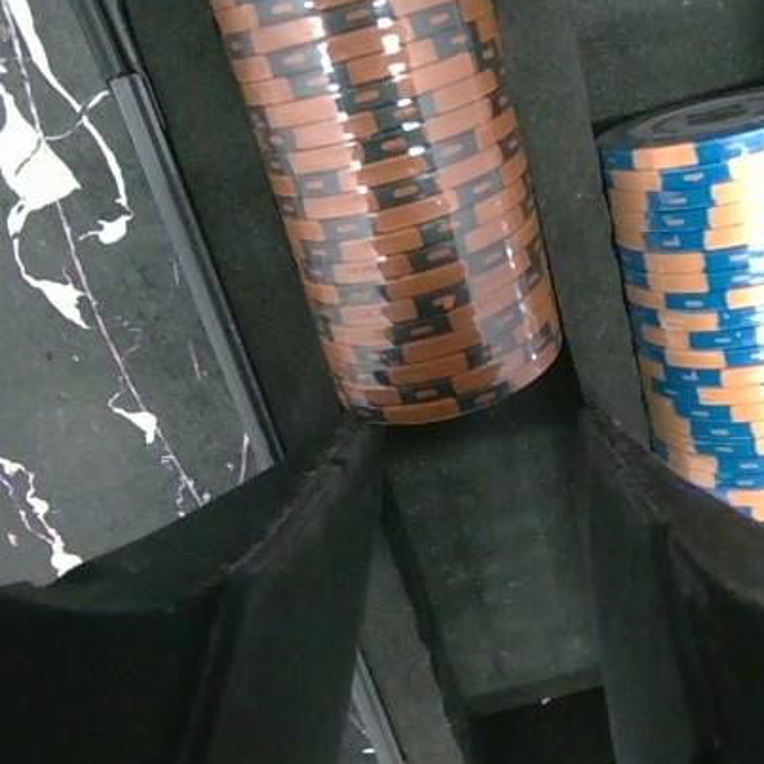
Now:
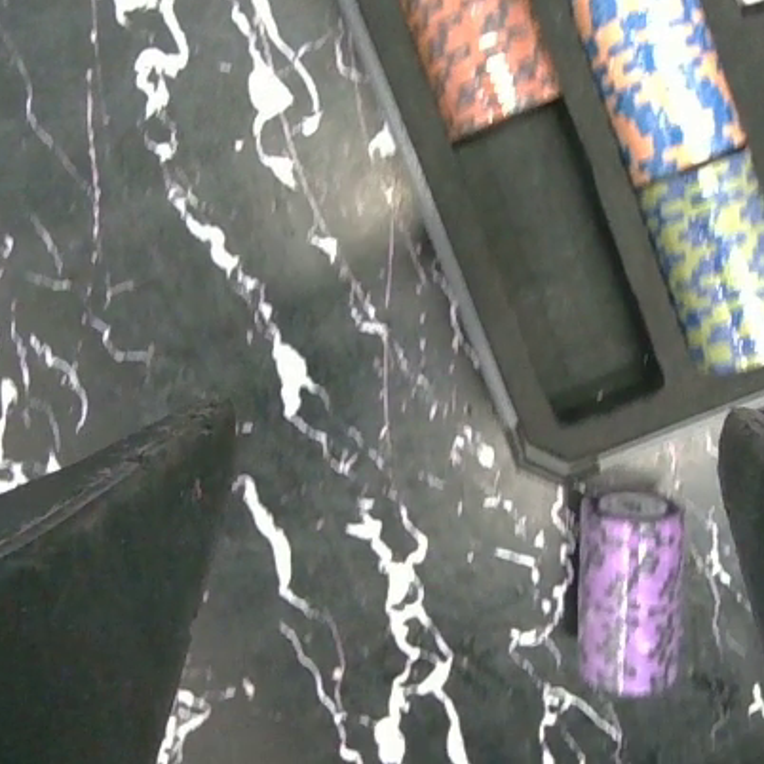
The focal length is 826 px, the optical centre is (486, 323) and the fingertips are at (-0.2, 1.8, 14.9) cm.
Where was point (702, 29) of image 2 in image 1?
out of view
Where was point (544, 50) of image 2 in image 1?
[539, 272]
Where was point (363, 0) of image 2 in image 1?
[180, 129]
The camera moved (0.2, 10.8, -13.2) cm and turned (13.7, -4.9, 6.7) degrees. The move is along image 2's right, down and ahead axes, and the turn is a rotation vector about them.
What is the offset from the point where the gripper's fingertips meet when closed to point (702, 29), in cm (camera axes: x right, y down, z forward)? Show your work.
In image 1: out of view, so can't triangulate
Depth by eye: about 25.5 cm
Right of the camera = (x - centre x) * depth / focal length = (702 - 486) * 25.5 / 826 = 6.7 cm
Down from the camera = (y - centre y) * depth / focal length = (29 - 323) * 25.5 / 826 = -9.1 cm
Offset = (right, down, depth) - fingertips = (6.7, -9.1, 25.5) - (-0.2, 1.8, 14.9) = (6.9, -10.9, 10.6) cm
If I closed now, would that point be between the fingertips? no
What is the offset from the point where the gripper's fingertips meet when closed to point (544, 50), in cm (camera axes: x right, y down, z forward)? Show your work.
In image 1: (539, 272)
Lens distortion: small
Without the rotation = (539, 272) rotated by (-13.7, 4.9, -6.7) degrees = (617, 461)
Disparity in y = 461 - 50 = 411 px
Pixels from centre = 461 - 323 = 138 px
Depth = (focal length * move down - pixels from centre * move ahead) / disparity = (826 * 10.8 - 138 * (-13.2)) / 411 = (8920.8 - (-1821.6)) / 411 = 10742.4 / 411 = 26.1 cm
Right of the camera = (x - centre x) * depth / focal length = (544 - 486) * 26.1 / 826 = 1.8 cm
Down from the camera = (y - centre y) * depth / focal length = (50 - 323) * 26.1 / 826 = -8.6 cm
Offset = (right, down, depth) - fingertips = (1.8, -8.6, 26.1) - (-0.2, 1.8, 14.9) = (2.0, -10.4, 11.2) cm
If I closed now, would that point be between the fingertips? no
